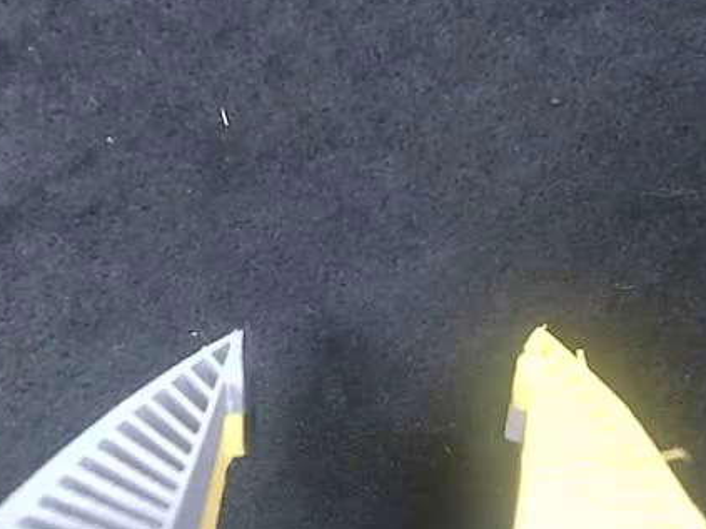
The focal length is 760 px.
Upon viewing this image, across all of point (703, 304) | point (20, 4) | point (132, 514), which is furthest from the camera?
point (703, 304)

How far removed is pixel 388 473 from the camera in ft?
0.50

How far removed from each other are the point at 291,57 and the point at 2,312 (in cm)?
7.3

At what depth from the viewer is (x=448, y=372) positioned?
0.15 m

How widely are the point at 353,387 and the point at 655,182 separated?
0.241ft

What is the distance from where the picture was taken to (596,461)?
98 mm

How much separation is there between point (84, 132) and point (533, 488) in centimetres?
10.0

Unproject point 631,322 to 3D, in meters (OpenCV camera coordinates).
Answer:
(0.057, 0.012, 0.158)

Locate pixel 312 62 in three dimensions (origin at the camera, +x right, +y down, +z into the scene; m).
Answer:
(-0.008, -0.039, 0.144)

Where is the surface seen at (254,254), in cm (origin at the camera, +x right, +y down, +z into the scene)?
(-1.9, -0.2, 14.6)

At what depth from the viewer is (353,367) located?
15.0cm

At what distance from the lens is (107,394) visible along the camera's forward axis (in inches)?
5.71

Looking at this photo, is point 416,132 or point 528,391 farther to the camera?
point 416,132

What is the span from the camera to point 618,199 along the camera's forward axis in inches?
6.08

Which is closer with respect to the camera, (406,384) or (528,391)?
(528,391)

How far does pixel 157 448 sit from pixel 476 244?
78 millimetres

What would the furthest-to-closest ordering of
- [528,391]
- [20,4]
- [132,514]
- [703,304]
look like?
[703,304], [20,4], [528,391], [132,514]

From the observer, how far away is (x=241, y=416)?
0.374 ft

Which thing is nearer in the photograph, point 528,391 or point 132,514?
point 132,514

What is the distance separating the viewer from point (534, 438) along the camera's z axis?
0.10 meters

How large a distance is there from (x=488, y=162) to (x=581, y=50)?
1.13 inches

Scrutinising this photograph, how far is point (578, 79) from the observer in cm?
15.1

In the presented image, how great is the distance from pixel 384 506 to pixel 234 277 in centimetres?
5.5
